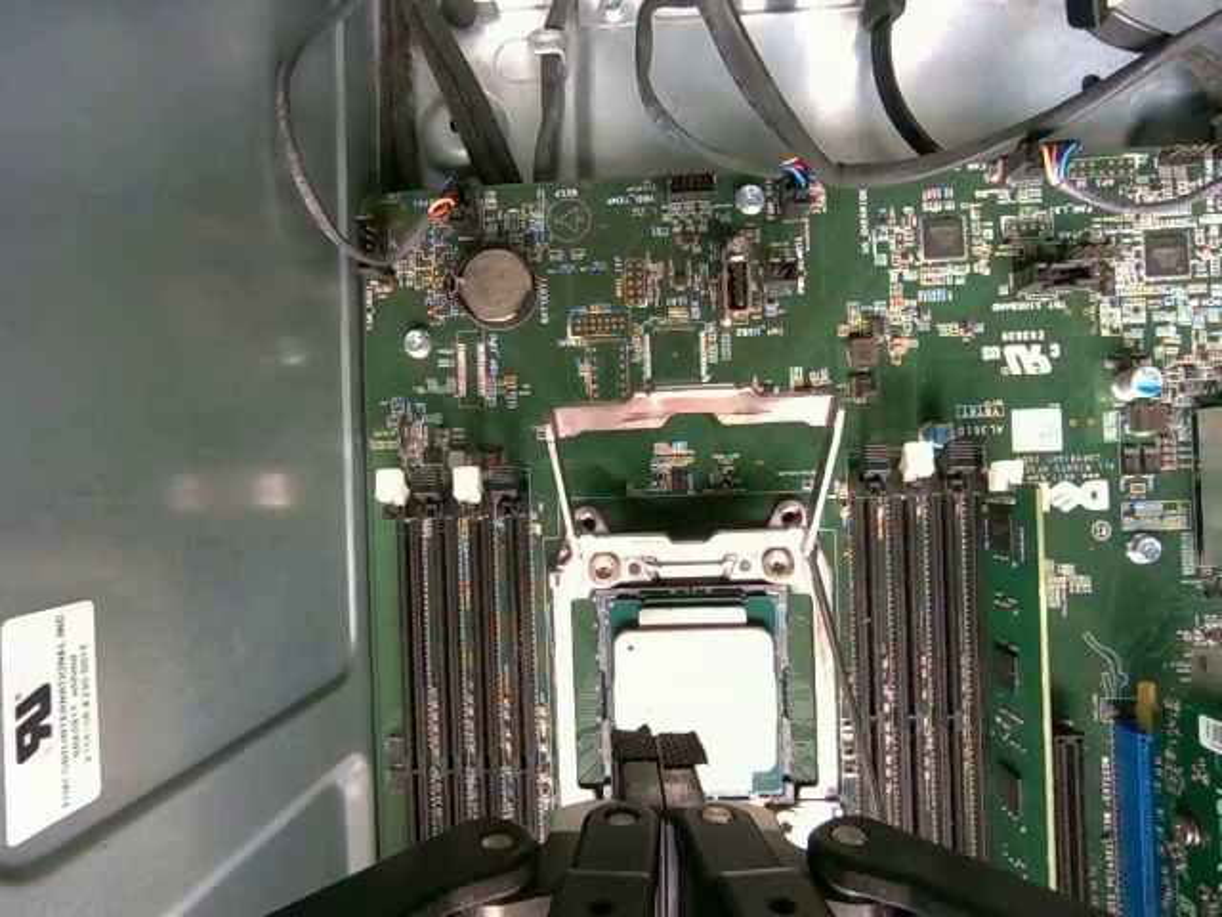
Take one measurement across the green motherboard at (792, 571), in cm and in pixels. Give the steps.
Actual size ~ 16.9 cm
Endpoints: (792, 170), (792, 812)
Apparent size = 812 - 170 = 642 px
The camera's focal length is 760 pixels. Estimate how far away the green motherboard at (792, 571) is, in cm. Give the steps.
Distance from the camera = focal length * actual size / apparent size = 760 * 16.9 / 642 = 20.0 cm
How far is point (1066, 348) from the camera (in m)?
0.201
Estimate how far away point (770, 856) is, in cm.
9.8
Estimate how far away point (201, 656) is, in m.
0.140
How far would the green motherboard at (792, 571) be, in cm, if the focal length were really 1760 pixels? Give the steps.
Distance from the camera = focal length * actual size / apparent size = 1760 * 16.9 / 642 = 46.3 cm
